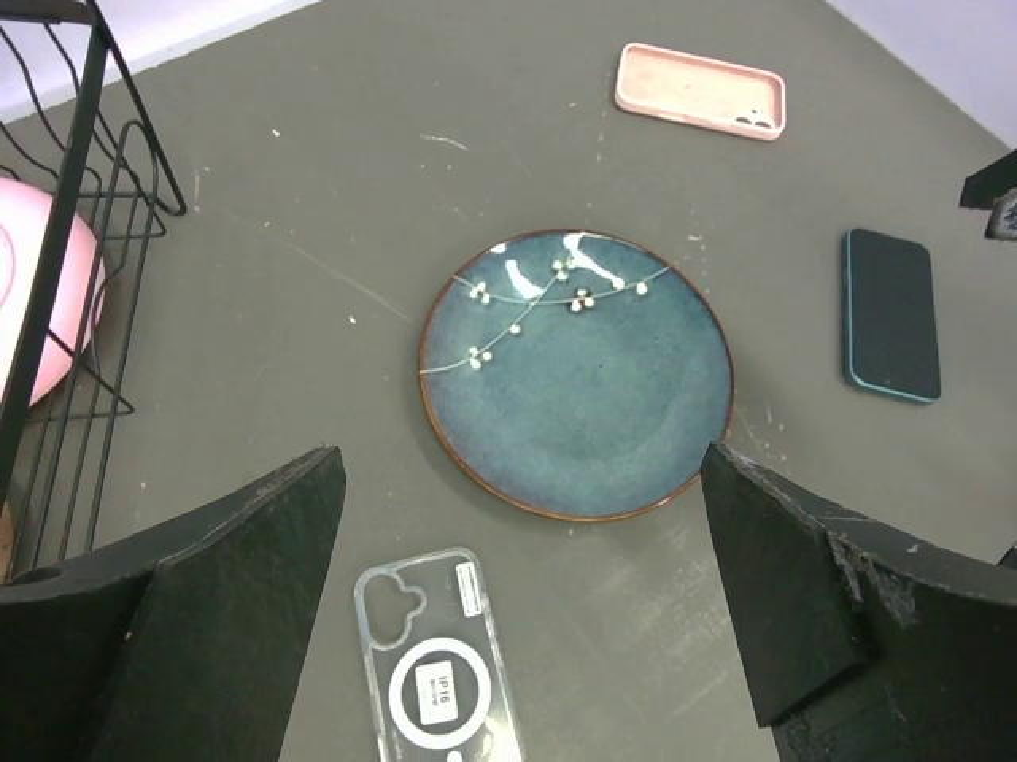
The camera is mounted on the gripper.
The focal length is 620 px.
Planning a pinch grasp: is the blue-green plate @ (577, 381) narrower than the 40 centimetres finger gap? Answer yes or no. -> Yes
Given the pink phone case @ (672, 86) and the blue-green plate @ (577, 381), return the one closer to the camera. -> blue-green plate
